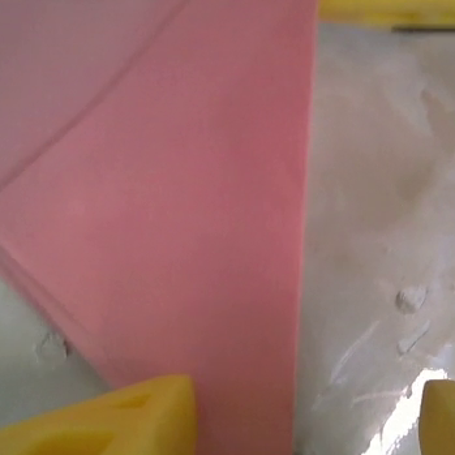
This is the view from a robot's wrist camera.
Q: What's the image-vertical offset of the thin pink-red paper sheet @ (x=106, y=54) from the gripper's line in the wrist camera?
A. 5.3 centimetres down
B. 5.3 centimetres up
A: B
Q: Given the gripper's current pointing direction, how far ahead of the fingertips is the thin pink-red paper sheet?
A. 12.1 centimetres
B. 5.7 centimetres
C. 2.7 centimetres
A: B
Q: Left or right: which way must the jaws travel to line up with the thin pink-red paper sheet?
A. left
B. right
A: A
